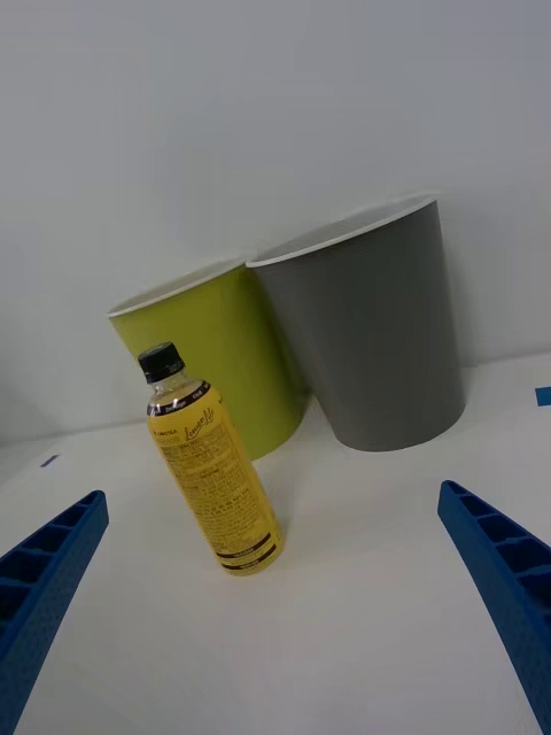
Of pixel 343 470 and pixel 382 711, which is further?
pixel 343 470

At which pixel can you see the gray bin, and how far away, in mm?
(374, 332), 418 mm

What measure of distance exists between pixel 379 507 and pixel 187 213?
45.1 centimetres

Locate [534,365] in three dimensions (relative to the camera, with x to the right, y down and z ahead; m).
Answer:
(0.307, -0.003, 0.527)

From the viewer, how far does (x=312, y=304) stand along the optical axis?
1.372ft

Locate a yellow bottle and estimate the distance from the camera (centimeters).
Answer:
(212,482), 35.3 centimeters

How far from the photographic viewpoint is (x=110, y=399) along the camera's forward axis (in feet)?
2.740

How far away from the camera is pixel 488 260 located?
0.523 meters

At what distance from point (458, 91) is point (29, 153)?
1.895 feet

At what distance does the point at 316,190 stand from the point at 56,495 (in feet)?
1.885

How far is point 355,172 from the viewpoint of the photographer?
20.65 inches

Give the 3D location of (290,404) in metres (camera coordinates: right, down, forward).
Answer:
(0.022, 0.048, 0.593)

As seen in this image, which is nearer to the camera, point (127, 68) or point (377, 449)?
point (377, 449)

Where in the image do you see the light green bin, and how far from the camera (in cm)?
(229, 332), 50.2 cm

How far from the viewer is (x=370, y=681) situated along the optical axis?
0.270 m

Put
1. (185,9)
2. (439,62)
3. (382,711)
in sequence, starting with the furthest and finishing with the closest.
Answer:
(185,9)
(439,62)
(382,711)

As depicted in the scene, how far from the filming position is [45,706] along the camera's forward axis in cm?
34.0

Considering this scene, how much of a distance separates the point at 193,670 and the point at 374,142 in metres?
0.533

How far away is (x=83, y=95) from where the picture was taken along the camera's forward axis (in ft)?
1.905

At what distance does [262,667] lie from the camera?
0.304 meters
